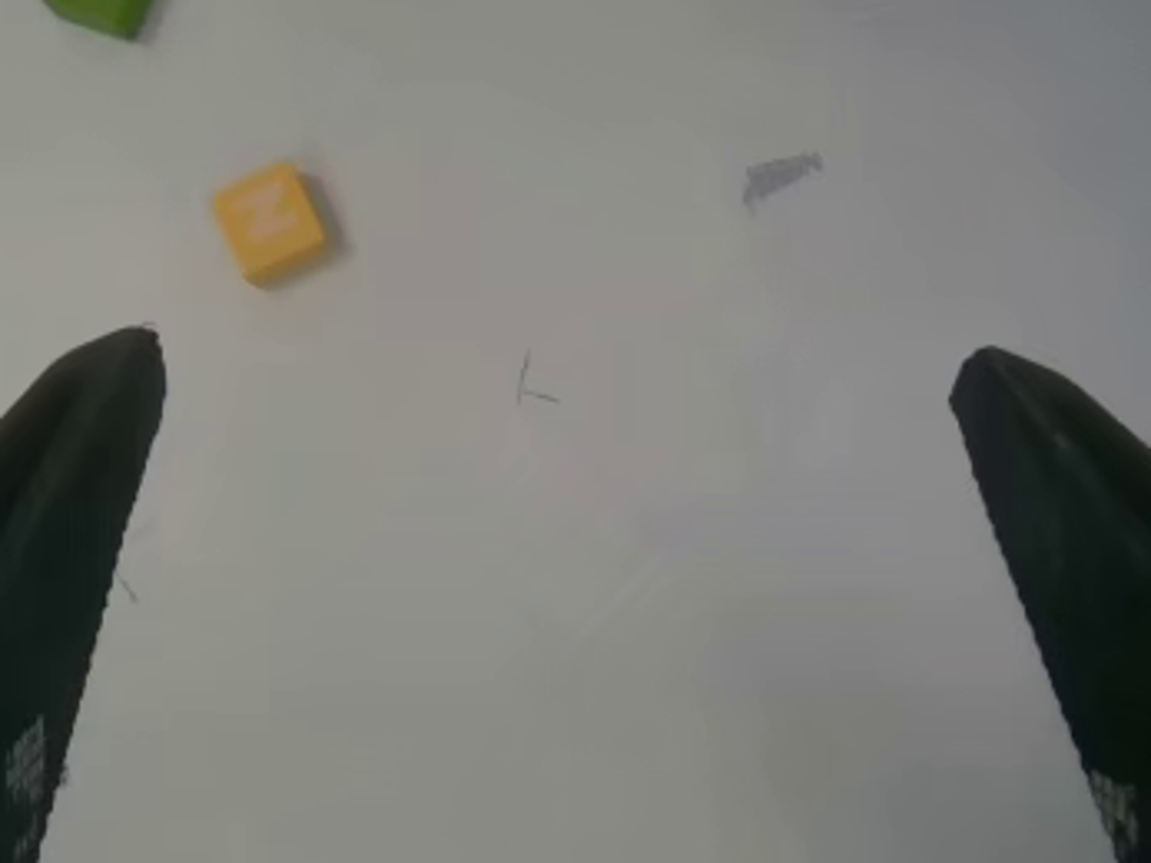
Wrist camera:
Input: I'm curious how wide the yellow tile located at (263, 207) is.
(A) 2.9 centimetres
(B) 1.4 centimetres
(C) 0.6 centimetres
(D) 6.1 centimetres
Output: (A)
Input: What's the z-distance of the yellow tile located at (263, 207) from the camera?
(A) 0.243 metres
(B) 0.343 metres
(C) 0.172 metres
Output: (B)
